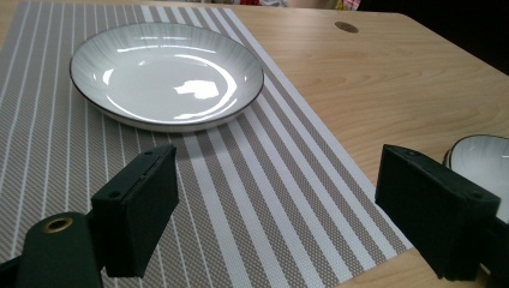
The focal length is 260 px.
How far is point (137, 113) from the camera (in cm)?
23.7
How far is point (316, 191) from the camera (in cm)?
22.1
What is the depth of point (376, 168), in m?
0.255
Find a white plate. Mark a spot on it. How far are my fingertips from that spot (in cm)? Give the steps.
Where the fingertips would meet: at (276, 161), depth ≈ 11.4 cm
White plate: at (167, 75), depth ≈ 28.8 cm
Forward = object depth − fingertip depth = 28.8 − 11.4 = 17.4 cm
Right of the fingertips ≈ -10.6 cm
Down from the fingertips ≈ -8.4 cm
Distance = √(forward² + right² + down²) = √(17.4² + (-10.6)² + (-8.4)²) = 22.0 cm
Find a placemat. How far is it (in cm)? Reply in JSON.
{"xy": [277, 225], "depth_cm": 19.3}
